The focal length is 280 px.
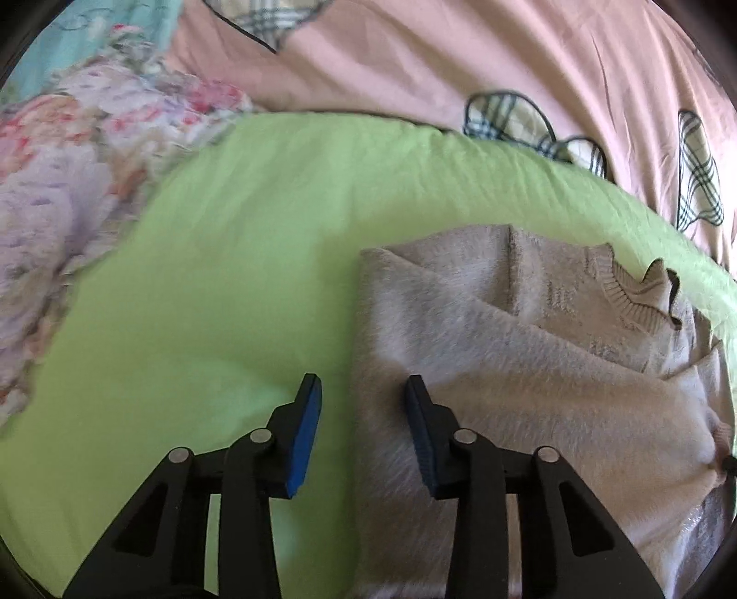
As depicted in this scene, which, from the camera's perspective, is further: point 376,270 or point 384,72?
point 384,72

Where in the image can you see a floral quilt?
(68, 192)

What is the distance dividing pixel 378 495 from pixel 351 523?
0.073ft

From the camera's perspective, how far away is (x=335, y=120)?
22.9cm

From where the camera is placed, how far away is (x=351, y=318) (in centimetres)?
14.1

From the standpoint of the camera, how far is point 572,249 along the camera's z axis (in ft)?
0.532

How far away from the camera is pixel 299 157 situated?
7.92 inches

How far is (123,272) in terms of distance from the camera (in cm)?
15.4

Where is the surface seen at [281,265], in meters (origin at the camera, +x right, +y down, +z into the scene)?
(-0.046, -0.026, 0.155)

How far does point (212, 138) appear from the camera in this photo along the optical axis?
0.227 m

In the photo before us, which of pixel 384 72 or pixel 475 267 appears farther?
pixel 384 72

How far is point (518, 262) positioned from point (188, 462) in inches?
6.81

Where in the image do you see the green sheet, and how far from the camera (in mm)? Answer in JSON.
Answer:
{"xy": [220, 286], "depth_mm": 148}

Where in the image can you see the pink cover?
[459,60]

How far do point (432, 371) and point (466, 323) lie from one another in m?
0.026

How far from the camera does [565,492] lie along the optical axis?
0.050 m

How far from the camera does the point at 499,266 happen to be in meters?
0.140

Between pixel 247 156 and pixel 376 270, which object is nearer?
pixel 376 270

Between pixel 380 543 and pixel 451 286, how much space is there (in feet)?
0.370

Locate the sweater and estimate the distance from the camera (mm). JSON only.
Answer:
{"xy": [529, 382], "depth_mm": 112}

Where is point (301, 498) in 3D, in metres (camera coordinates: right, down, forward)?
(-0.026, 0.079, 0.099)
